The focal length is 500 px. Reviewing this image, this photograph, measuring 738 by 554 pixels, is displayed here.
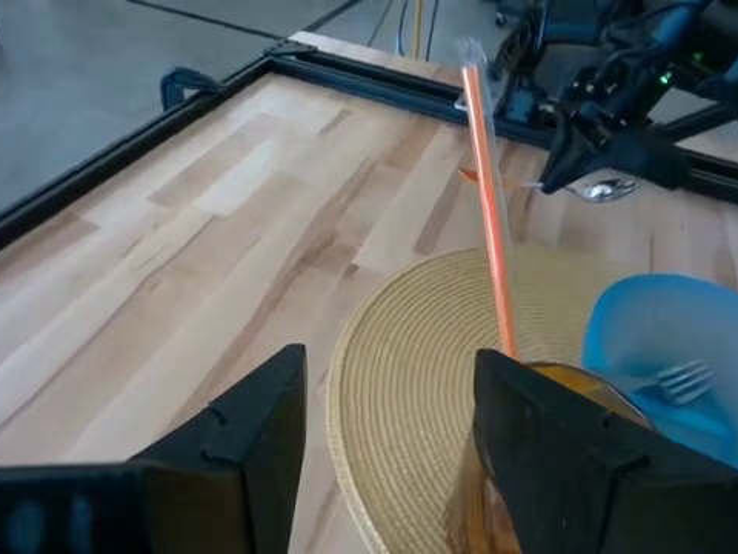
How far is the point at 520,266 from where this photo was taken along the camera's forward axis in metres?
0.481

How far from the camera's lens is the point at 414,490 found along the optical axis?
0.313 m

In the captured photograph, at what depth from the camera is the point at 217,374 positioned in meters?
0.357

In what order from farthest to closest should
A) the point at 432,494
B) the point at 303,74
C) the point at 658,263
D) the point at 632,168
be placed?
1. the point at 303,74
2. the point at 658,263
3. the point at 632,168
4. the point at 432,494

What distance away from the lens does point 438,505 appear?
308 mm

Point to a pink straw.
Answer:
(489, 231)

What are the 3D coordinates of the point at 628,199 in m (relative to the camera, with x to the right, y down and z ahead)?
(0.305, -0.092, 0.597)

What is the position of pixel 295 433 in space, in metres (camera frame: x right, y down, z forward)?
(-0.013, 0.028, 0.090)

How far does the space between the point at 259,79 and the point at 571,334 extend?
0.548 meters

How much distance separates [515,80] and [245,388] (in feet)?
2.041

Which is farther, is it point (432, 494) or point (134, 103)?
point (134, 103)

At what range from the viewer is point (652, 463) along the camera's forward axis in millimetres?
61

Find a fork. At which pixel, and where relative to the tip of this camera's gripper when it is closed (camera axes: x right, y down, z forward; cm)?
(688, 379), offset (24.4, 6.0, 28.6)

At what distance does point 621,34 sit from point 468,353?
1.007 ft

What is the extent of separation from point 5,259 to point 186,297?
16.1cm

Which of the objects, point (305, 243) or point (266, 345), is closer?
point (266, 345)

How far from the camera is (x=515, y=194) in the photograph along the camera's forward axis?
57.3 centimetres

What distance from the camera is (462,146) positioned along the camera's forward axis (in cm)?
64.3

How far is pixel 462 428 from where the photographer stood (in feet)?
1.151
